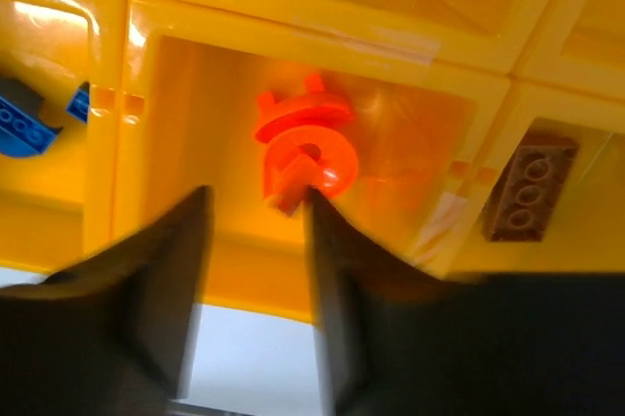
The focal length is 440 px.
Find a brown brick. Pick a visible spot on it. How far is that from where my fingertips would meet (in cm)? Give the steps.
Where the fingertips would meet: at (257, 198), depth ≈ 14.9 cm
Brown brick: at (527, 186), depth ≈ 23.0 cm
Forward = object depth − fingertip depth = 23.0 − 14.9 = 8.1 cm
Right of the fingertips ≈ 13.8 cm
Down from the fingertips ≈ 0.4 cm
Total distance = √(forward² + right² + down²) = √(8.1² + 13.8² + 0.4²) = 16.0 cm
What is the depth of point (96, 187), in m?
0.16
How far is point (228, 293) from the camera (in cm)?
23.8
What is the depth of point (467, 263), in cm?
27.1
